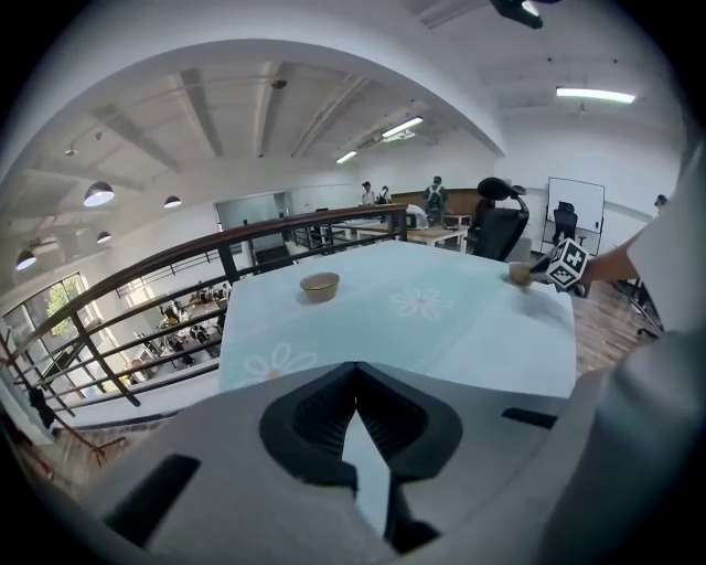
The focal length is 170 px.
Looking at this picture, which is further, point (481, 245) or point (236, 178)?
point (236, 178)

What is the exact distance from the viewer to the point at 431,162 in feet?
12.56

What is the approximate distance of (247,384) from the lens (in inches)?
8.98

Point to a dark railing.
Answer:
[166,288]

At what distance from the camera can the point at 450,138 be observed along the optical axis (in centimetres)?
314.3

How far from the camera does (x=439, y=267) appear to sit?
59.5cm

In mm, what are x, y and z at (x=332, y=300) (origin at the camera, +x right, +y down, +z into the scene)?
(-56, 56, 464)

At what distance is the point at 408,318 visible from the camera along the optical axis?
1.170ft

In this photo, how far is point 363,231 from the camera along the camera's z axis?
2.09 meters

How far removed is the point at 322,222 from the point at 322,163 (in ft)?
19.39

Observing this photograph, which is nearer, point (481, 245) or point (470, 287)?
point (470, 287)

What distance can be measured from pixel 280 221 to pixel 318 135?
522.4 cm

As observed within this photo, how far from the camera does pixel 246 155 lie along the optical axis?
13.539 ft

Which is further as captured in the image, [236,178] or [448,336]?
[236,178]

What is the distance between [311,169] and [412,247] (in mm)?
6080

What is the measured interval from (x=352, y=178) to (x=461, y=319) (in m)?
6.69

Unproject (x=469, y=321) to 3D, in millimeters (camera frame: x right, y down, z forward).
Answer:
(254, 89, 313)

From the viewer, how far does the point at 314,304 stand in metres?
0.46

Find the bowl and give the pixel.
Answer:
(321, 286)
